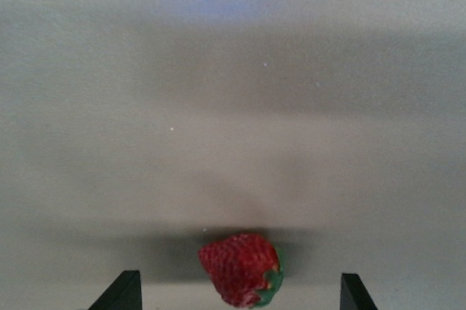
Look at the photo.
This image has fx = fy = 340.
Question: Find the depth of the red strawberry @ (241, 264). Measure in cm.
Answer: 14.5 cm

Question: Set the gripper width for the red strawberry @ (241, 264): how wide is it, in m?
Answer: 0.031 m

